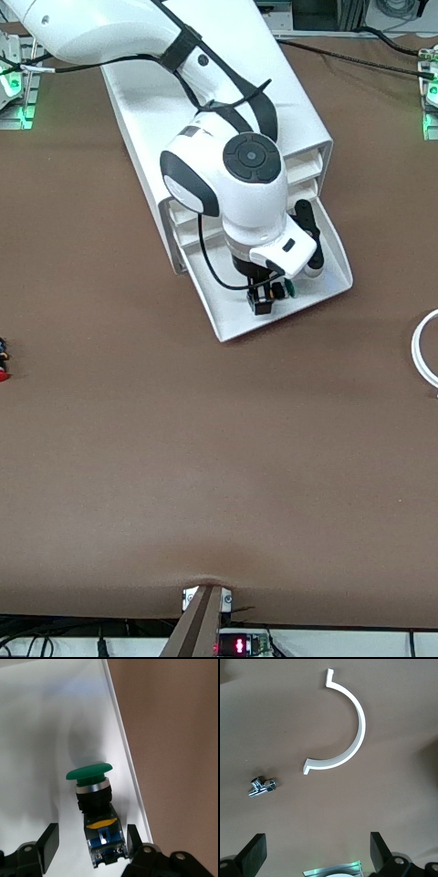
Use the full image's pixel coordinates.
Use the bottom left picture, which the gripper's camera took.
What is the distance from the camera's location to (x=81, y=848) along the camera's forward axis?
0.186 meters

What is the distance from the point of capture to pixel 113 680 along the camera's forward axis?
22.6cm

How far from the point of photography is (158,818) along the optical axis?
0.254m

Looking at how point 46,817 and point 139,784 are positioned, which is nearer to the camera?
point 46,817

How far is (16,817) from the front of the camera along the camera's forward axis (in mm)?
176

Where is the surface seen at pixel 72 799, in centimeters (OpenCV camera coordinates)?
(-3.8, 3.3, 18.1)

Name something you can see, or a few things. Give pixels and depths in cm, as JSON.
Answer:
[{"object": "button", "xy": [95, 808], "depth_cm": 14.0}]

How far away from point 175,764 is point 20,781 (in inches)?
7.80

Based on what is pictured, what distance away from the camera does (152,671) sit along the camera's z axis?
0.233m

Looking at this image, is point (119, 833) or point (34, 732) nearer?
point (119, 833)

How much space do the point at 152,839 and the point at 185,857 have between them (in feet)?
0.526

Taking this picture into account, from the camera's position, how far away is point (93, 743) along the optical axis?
0.590 ft

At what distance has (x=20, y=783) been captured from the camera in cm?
17.3

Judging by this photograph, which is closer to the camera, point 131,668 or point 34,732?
point 34,732

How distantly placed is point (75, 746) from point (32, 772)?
5.0 cm

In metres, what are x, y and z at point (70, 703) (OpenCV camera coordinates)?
(-0.037, -0.064, 0.172)

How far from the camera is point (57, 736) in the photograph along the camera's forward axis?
17.3 cm

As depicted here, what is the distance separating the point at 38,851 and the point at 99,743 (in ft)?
0.364
